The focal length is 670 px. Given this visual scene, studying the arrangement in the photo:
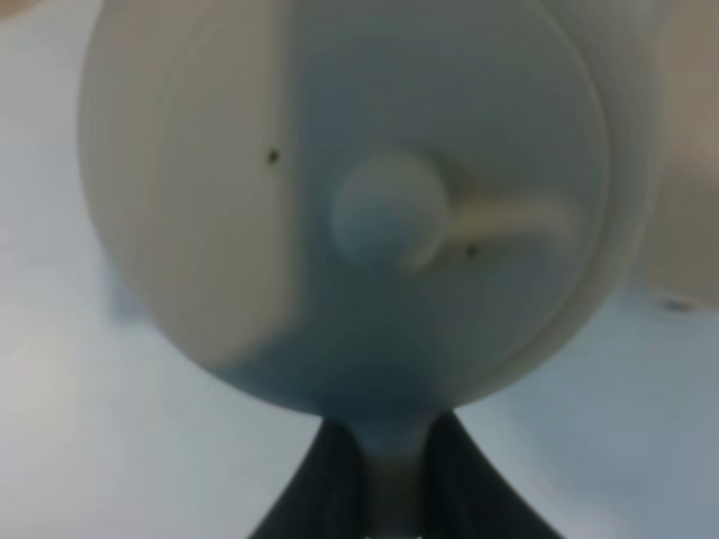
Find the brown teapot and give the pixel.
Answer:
(360,202)

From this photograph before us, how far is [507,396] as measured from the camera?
20.3 cm

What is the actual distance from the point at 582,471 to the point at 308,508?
5.89 inches

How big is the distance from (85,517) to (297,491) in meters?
0.125

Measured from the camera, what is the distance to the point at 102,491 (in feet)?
0.619

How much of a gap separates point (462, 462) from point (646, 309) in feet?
0.440

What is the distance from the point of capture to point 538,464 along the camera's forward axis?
209 millimetres

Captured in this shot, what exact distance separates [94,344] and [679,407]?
0.576ft

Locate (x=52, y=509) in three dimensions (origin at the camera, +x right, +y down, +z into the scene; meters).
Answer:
(-0.084, 0.064, 0.187)

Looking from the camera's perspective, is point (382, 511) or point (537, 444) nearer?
point (382, 511)

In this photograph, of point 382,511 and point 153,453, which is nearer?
point 382,511

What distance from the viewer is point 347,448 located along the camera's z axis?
102 mm

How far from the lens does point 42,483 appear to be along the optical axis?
0.186 metres

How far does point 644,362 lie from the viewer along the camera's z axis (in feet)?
0.690

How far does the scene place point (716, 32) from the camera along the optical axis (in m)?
0.198

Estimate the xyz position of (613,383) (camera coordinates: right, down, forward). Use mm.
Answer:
(79, 34, 209)

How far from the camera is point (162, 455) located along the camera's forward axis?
190 mm

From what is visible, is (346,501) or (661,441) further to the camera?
(661,441)
